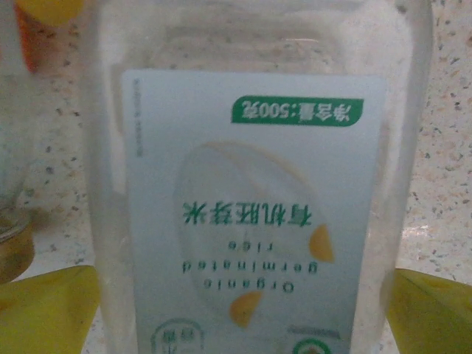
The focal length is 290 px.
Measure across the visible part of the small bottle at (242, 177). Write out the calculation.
Real span ~ 14.0 cm
Opposite edges: (88, 177), (410, 177)
Span in pixels = 410 - 88 = 322 px
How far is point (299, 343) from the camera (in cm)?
8.2
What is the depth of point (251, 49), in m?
0.11
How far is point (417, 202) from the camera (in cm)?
12.7
